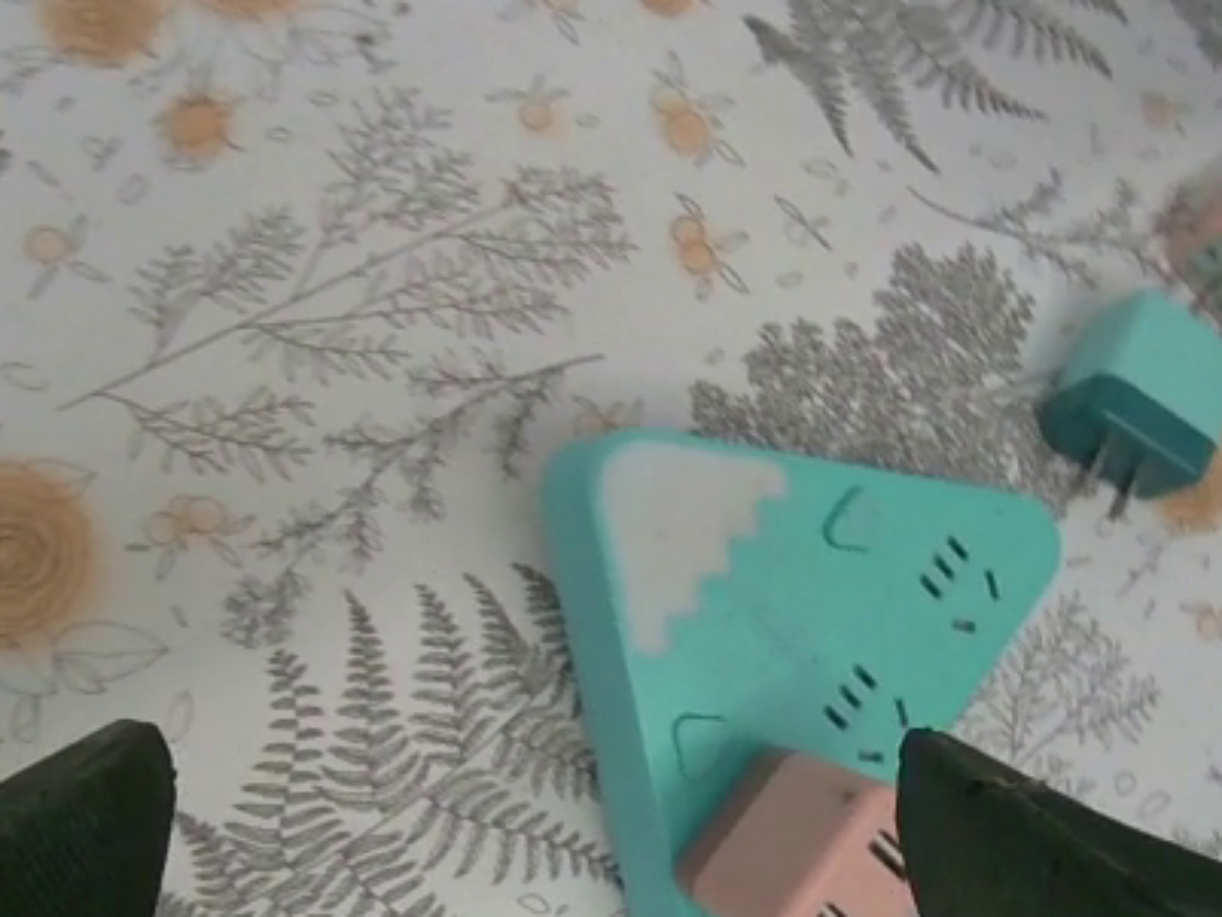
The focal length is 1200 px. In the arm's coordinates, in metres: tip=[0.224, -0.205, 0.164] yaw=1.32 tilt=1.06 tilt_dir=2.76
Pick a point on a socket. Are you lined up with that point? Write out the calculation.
Socket: pixel (806, 601)
Where the gripper would land if lowered straight down: (397, 778)
Gap right in the picture ≈ 0.093 m
Gap up in the picture ≈ 0.041 m
Picture right, in the arm's axes = (cos(yaw), sin(yaw)) = (cos(1.32), sin(1.32)) = (0.248, 0.969)
Picture up, in the arm's axes = (-sin(yaw), cos(yaw)) = (-0.969, 0.248)
Move = gap right · picture right + gap up · picture up = 0.093 · (0.248, 0.969) + 0.041 · (-0.969, 0.248) = (-0.017, 0.100) m
Goal = tip + move = (0.224, -0.205) + (-0.017, 0.100) = (0.207, -0.105) m
Length of the move = √((-0.017)² + 0.100²) = 0.101 m
Lined up (within 0.02 m)? 0.101 ≥ 0.02, so no
